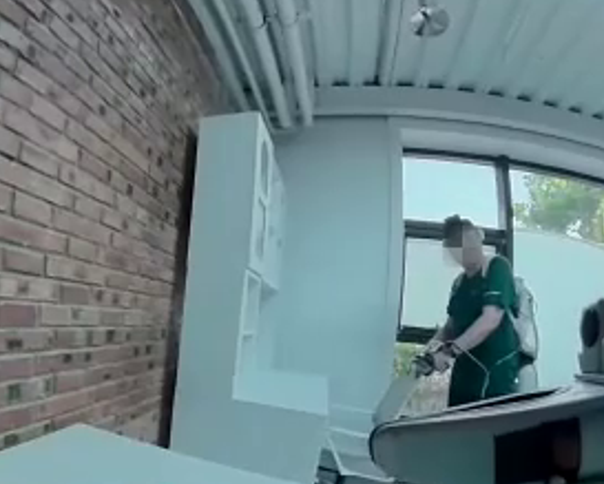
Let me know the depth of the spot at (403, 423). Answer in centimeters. 13.1 cm.
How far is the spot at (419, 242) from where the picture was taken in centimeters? 286.0 cm.
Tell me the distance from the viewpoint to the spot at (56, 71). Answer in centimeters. 63.1 cm.
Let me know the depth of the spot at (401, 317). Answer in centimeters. 272.9 cm.
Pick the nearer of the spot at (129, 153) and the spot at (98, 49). The spot at (98, 49).
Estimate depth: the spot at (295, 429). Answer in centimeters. 109.5 cm.
